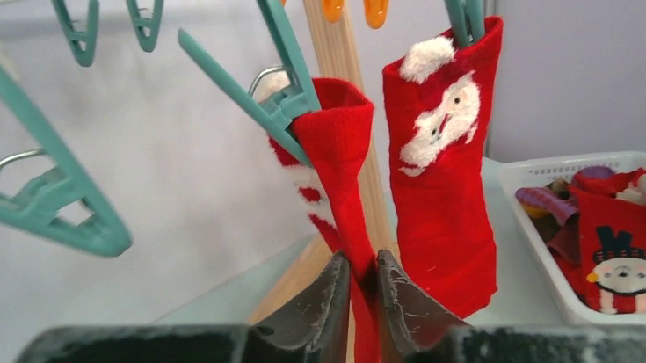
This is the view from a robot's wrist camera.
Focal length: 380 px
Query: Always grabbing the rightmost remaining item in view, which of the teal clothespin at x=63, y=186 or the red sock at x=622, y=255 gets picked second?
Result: The teal clothespin.
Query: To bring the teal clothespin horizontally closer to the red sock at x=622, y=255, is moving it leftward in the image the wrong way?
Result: Yes.
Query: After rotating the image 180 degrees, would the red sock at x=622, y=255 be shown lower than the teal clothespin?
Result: No.
